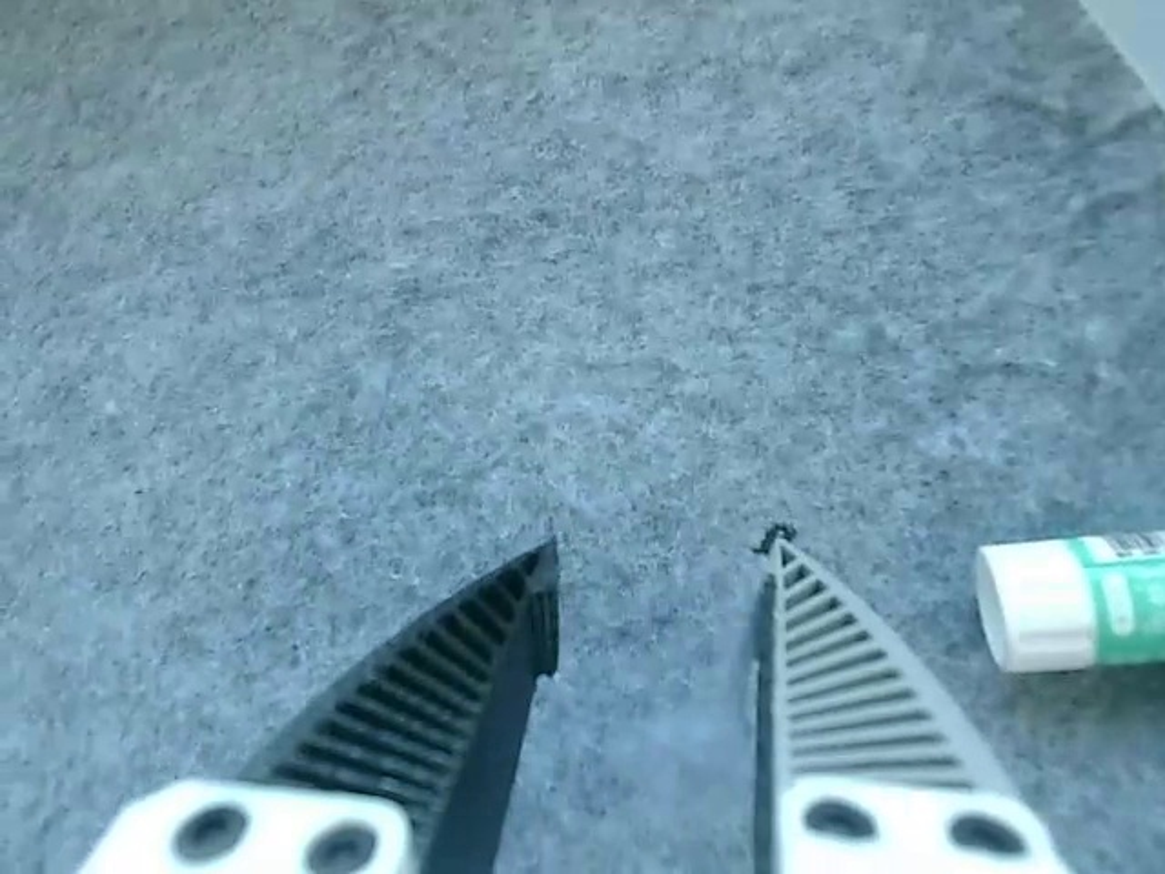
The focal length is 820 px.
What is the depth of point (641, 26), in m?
0.20
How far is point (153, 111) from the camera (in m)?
0.25
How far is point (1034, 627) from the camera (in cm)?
12.0
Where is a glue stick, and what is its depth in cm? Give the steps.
Location: (1074, 603)
Edge pixels: (1068, 539), (1079, 668)
Apparent size = sqrt((1079 - 1068)^2 + (668 - 539)^2) = 129 px
Real size: about 1.9 cm
Depth = focal length * real size / apparent size = 820 * 1.9 / 129 = 12.1 cm
